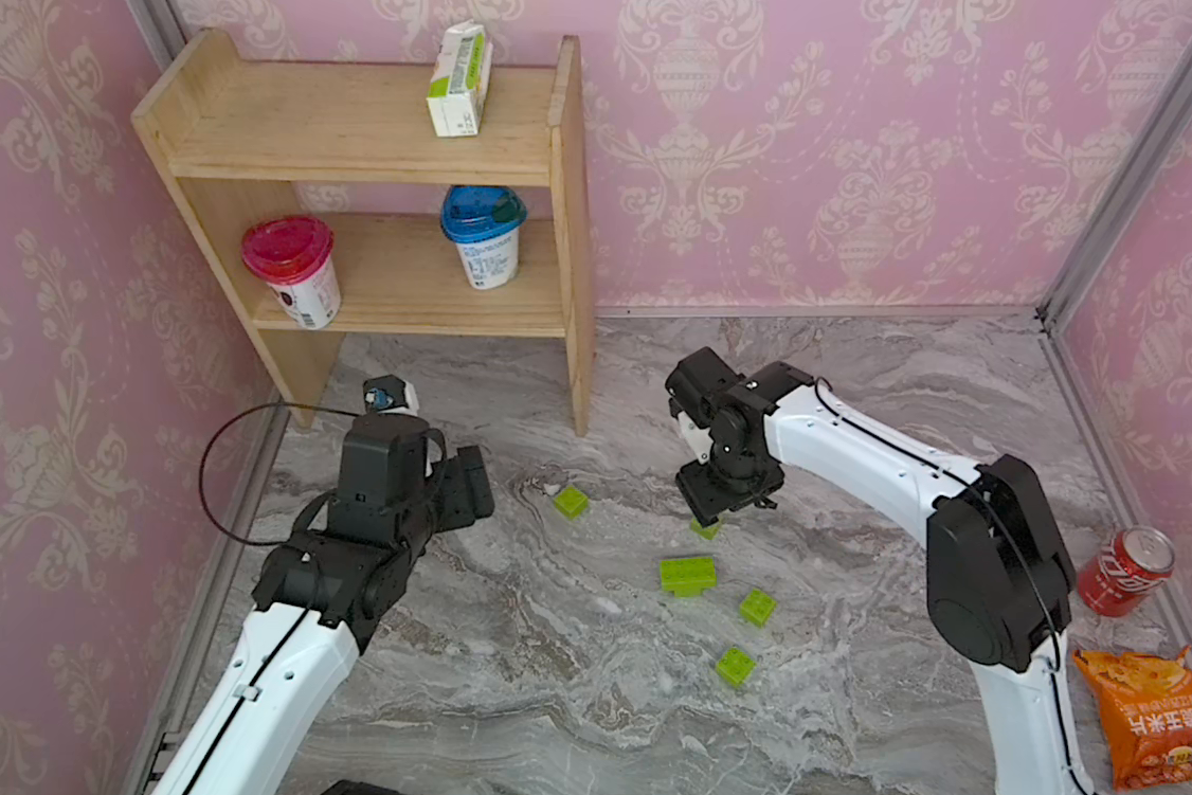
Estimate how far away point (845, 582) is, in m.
0.948
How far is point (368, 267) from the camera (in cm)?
99.4
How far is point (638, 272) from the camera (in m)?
1.201
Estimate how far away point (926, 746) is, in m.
0.831
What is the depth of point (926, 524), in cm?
54.0
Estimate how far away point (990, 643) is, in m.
0.544
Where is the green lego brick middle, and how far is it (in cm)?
(758, 607), 90.5 cm
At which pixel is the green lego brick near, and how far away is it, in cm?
(736, 666), 86.8 cm
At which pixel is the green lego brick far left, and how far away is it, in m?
(572, 502), 0.998 m
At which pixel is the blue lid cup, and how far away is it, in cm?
(485, 234), 88.1 cm
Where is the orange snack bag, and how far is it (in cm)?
(1163, 727), 79.1 cm
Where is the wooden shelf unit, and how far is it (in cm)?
(317, 230), 86.5 cm
